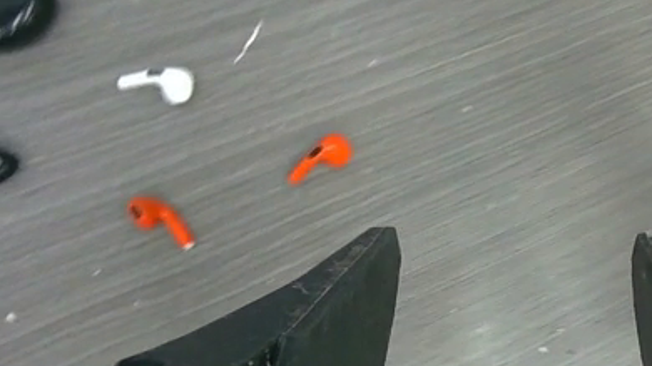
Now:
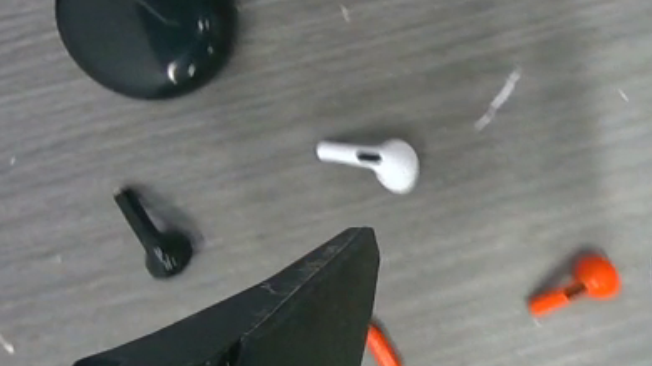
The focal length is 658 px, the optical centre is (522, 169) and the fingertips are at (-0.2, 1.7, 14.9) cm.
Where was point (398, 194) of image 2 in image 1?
[182, 109]
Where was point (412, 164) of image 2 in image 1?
[188, 80]
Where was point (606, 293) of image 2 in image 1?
[342, 156]
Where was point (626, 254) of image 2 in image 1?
[358, 136]
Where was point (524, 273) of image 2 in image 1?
[283, 155]
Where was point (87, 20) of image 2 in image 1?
out of view
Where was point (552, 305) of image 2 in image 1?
[303, 168]
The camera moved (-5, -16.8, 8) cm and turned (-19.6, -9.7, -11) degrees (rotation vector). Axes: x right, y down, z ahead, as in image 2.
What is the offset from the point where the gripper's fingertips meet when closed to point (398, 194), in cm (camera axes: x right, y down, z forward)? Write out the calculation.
In image 1: (182, 109)
Lens distortion: small
Corrected for the turn = (182, 109) rotated by (19.6, 9.7, 11) degrees = (325, -180)
Parallax in y = -180 - 194 = -374 px
Pixels from centre = -180 - 169 = -349 px
Depth = (focal length * move down - pixels from centre * move ahead) / parallax = (658 * (-16.8) - (-349) * 8) / (-374) = (-11054.4 - (-2792)) / (-374) = -8262.4 / (-374) = 22.1 cm
Right of the camera = (x - centre x) * depth / focal length = (398 - 522) * 22.1 / 658 = -4.2 cm
Down from the camera = (y - centre y) * depth / focal length = (194 - 169) * 22.1 / 658 = 0.8 cm
From the fingertips = (right, down, depth) - fingertips = (-4.2, 0.8, 22.1) - (-0.2, 1.7, 14.9) = (-4.0, -0.9, 7.2) cm
Between the fingers? no
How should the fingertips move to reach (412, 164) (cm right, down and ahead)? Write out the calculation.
In image 1: (188, 80)
Lens distortion: small
Corrected for the turn = (188, 80) rotated by (19.6, 9.7, 11) degrees = (332, -213)
Parallax in y = -213 - 164 = -377 px
Pixels from centre = -213 - 169 = -382 px
Depth = (focal length * move down - pixels from centre * move ahead) / parallax = (658 * (-16.8) - (-382) * 8) / (-377) = (-11054.4 - (-3056)) / (-377) = -7998.4 / (-377) = 21.2 cm
Right of the camera = (x - centre x) * depth / focal length = (412 - 522) * 21.2 / 658 = -3.5 cm
Down from the camera = (y - centre y) * depth / focal length = (164 - 169) * 21.2 / 658 = -0.2 cm
From the fingertips = (right, down, depth) - fingertips = (-3.5, -0.2, 21.2) - (-0.2, 1.7, 14.9) = (-3.3, -1.9, 6.3) cm
Between the fingers? no
